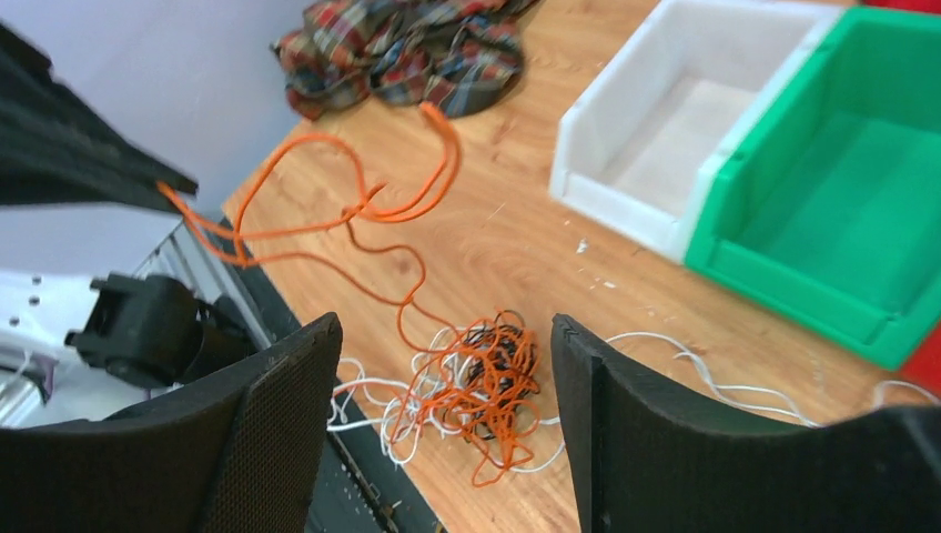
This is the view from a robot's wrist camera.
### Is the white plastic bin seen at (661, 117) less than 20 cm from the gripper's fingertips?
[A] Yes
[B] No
B

